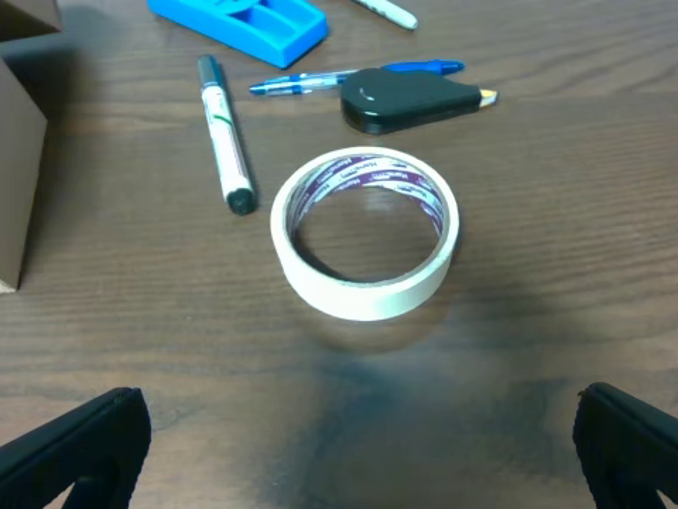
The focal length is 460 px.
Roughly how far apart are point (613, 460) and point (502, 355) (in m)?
0.123

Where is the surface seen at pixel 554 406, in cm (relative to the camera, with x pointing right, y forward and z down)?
(9.0, 18.7, 6.3)

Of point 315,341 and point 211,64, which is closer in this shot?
point 315,341

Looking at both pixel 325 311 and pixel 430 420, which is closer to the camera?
pixel 430 420

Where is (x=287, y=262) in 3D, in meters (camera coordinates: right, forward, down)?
(-0.023, 0.207, 0.004)

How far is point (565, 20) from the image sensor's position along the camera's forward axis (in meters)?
0.334

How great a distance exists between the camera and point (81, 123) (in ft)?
0.996

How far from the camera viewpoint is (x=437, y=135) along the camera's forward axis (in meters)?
0.277

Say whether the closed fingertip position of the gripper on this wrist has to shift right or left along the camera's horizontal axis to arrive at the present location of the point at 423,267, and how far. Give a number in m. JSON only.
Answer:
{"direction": "right", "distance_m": 0.034}

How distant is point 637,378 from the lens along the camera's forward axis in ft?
0.626

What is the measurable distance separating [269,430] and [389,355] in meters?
0.060

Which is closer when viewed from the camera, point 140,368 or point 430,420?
point 430,420

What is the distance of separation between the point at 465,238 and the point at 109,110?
0.805 ft

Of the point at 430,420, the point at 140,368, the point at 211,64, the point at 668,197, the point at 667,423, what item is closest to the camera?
the point at 667,423

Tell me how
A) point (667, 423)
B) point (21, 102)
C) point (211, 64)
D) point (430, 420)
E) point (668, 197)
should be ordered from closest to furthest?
point (667, 423) → point (430, 420) → point (668, 197) → point (21, 102) → point (211, 64)

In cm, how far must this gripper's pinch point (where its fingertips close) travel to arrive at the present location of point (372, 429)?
10.1

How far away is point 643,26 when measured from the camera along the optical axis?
1.066 feet

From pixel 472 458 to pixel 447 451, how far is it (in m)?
0.010

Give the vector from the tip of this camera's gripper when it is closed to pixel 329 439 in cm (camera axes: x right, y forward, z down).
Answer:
(-0.7, 9.3, 4.1)

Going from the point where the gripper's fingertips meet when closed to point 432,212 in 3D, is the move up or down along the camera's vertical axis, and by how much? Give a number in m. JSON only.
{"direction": "up", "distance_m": 0.056}

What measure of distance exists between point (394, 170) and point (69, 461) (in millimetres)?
200

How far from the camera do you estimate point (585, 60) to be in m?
0.308

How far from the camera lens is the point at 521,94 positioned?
292 mm

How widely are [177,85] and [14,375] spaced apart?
0.205 meters

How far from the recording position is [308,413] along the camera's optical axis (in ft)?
0.635

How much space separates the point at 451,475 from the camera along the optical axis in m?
0.177

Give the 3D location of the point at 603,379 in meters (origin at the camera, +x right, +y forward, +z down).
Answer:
(0.114, 0.192, 0.054)
